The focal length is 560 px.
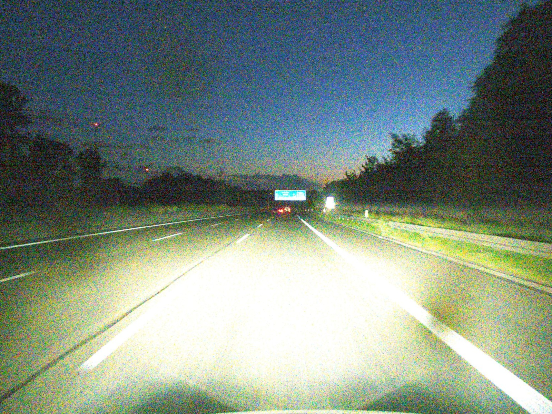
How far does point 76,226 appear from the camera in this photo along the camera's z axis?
2771 cm

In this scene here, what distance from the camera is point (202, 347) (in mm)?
6037

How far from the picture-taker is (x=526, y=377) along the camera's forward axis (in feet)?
16.7

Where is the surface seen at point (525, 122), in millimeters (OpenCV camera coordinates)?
(8618, -2770, 18928)

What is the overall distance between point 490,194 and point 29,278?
17624 mm

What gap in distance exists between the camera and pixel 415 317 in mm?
7656

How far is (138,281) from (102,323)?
3.88 metres

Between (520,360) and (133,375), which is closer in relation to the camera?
(133,375)

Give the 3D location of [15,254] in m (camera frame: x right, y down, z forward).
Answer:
(-7.40, 1.30, 16.12)

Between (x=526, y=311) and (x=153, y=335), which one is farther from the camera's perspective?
(x=526, y=311)

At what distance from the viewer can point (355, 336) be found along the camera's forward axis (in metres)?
6.55

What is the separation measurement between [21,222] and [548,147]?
63.3 ft

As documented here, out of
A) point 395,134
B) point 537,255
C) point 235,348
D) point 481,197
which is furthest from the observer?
point 395,134

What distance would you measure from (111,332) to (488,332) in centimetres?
459

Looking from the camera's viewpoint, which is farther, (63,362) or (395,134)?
(395,134)

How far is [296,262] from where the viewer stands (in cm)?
1516

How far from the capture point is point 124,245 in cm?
2039

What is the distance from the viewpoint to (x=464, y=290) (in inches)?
408

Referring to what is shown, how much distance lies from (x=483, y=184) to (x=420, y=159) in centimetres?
1101

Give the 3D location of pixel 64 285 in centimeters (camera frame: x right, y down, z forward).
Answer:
(-384, 137, 1029)

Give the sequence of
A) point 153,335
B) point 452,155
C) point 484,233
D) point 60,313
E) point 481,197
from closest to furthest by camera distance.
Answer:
point 153,335 < point 60,313 < point 484,233 < point 481,197 < point 452,155

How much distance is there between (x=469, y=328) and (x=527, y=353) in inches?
48.7

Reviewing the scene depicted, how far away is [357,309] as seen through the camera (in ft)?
27.4
